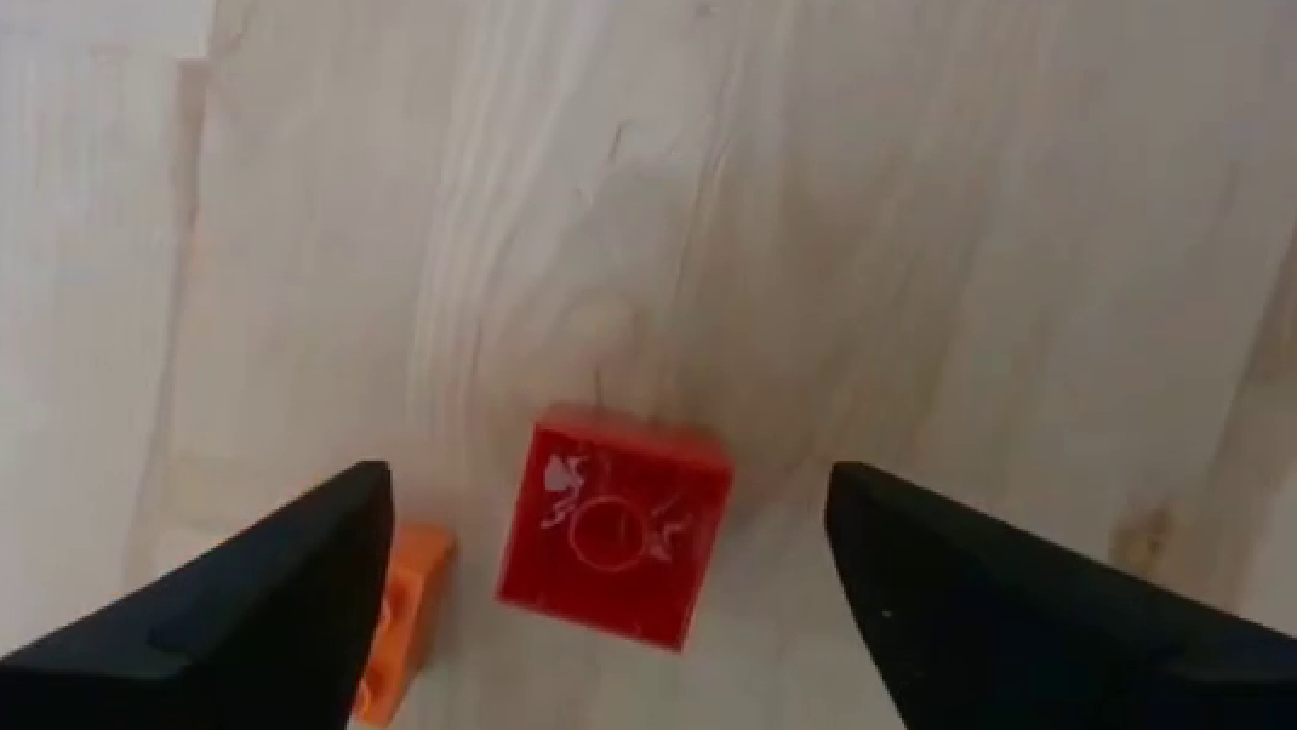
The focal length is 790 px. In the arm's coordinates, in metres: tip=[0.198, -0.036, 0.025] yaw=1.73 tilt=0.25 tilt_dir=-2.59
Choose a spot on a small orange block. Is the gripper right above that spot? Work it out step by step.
Small orange block: pixel (420, 544)
Where the gripper would land: (606, 490)
Gap right in the picture ≈ -0.033 m
Gap up in the picture ≈ -0.015 m
Picture right, in the arm's axes = (cos(yaw), sin(yaw)) = (cos(1.73), sin(1.73)) = (-0.159, 0.987)
Picture up, in the arm's axes = (-sin(yaw), cos(yaw)) = (-0.987, -0.159)
Move = gap right × picture right + gap up × picture up = -0.033 × (-0.159, 0.987) + (-0.015) × (-0.987, -0.159) = (0.020, -0.030) m
New position = tip + move = (0.198, -0.036) + (0.020, -0.030) = (0.218, -0.066) m
Length of the move = √(0.020² + (-0.030)²) = 0.036 m
Lined up (within 0.02 m)? 0.036 ≥ 0.02, so no
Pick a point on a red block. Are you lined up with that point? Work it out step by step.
Red block: pixel (626, 481)
Where the gripper would land: (606, 490)
Gap right in the picture ≈ 0.003 m
Gap up in the picture ≈ 0.001 m
Picture right, in the arm's axes = (cos(yaw), sin(yaw)) = (cos(1.73), sin(1.73)) = (-0.159, 0.987)
Picture up, in the arm's axes = (-sin(yaw), cos(yaw)) = (-0.987, -0.159)
Move = gap right × picture right + gap up × picture up = 0.003 × (-0.159, 0.987) + 0.001 × (-0.987, -0.159) = (-0.001, 0.003) m
New position = tip + move = (0.198, -0.036) + (-0.001, 0.003) = (0.197, -0.033) m
Length of the move = √((-0.001)² + 0.003²) = 0.003 m
Lined up (within 0.02 m)? 0.003 < 0.02, so yes
